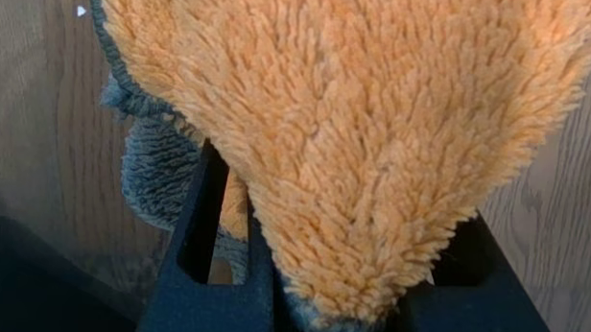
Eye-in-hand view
### What depth would a depth sensor at the camera report for the spot at pixel <33, 97>, in centimetres? No need to be exact. Answer in a sentence.
That's 47 cm.

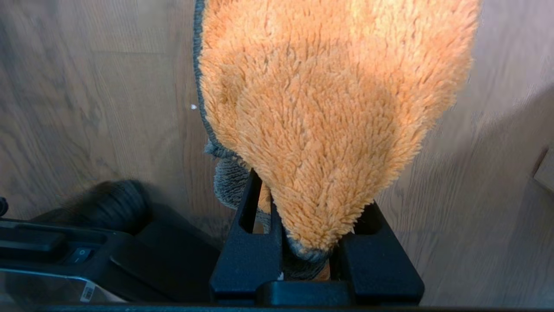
### What depth would a depth sensor at the camera report for the spot at pixel <174, 128>, in centimetres? No need to be exact. Answer in a sentence.
That's 47 cm.

